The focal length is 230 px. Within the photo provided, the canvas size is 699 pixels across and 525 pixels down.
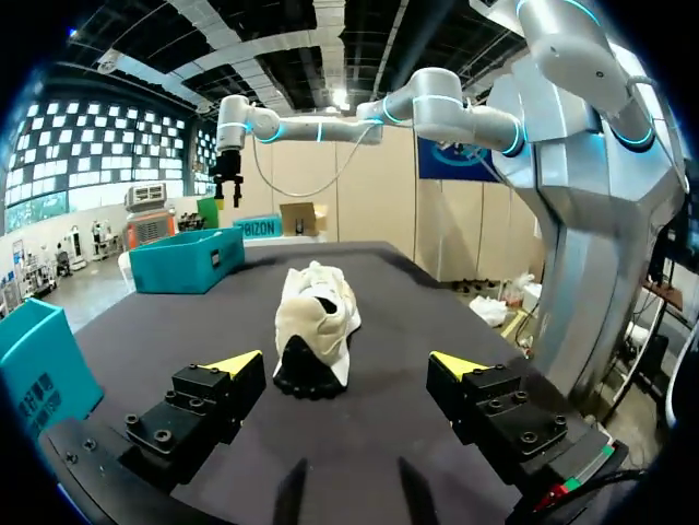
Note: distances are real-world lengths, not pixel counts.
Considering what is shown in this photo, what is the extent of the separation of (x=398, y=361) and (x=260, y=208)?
8.602 feet

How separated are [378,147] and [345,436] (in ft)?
7.78

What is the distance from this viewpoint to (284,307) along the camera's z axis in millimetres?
229

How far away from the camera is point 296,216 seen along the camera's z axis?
1.69 meters

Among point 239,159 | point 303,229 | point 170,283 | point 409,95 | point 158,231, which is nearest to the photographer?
point 409,95

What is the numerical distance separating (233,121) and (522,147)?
832 millimetres

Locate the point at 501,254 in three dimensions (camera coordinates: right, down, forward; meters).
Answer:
(1.845, -0.157, 2.325)

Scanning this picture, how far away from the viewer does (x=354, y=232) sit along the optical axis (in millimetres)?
2413

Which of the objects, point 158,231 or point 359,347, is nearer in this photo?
point 359,347

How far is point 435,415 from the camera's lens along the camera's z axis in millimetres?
204

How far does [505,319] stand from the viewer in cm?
173.7

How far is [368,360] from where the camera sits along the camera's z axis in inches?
12.22

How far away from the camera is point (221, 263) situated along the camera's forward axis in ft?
2.15

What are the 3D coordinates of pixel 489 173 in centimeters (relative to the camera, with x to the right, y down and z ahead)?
(118.3, -78.3, 154.6)

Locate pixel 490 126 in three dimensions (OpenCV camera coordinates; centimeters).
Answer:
(34.5, -34.0, 40.1)

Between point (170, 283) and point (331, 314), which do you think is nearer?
point (331, 314)

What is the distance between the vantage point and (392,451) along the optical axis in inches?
6.54

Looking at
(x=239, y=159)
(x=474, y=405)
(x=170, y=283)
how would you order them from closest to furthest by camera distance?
(x=474, y=405), (x=170, y=283), (x=239, y=159)

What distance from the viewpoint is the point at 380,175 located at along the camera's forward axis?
2.19 metres

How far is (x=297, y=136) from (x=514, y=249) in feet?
8.79

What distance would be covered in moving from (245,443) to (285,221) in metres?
1.69

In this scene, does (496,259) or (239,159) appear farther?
(496,259)

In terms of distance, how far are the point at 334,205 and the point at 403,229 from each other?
76.1cm
